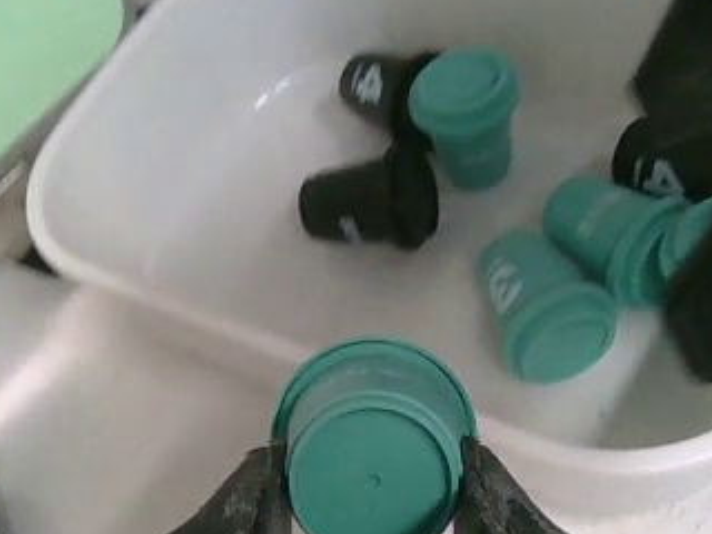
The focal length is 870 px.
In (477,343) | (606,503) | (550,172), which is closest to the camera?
(606,503)

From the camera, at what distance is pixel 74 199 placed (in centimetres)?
30.3

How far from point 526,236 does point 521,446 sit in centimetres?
9.7

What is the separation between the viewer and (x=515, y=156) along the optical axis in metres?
0.326

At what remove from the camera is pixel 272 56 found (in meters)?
0.365

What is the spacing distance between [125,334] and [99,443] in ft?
0.147

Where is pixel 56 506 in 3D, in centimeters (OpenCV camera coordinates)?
(-10.4, 8.3, 29.2)

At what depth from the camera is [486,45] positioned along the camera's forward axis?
32.9 cm

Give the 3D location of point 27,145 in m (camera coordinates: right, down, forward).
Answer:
(-0.123, -0.045, 0.330)

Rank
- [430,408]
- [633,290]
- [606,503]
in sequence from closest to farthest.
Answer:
[430,408], [606,503], [633,290]

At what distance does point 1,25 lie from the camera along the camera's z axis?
0.321m

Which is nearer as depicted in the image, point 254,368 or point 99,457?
point 254,368

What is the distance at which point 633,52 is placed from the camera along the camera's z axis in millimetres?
299

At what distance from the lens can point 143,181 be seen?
13.06 inches

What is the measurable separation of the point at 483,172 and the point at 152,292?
0.412 feet

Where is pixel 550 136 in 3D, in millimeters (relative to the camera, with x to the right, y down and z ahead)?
(71, -47, 328)

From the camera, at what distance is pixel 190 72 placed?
342 millimetres

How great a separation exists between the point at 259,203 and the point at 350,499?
23.3 cm

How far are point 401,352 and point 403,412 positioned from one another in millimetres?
30

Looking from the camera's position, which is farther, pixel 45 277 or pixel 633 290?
pixel 45 277

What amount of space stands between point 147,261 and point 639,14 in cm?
19.1

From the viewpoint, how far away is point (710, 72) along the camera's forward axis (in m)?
0.154

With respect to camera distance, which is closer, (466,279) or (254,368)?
(254,368)
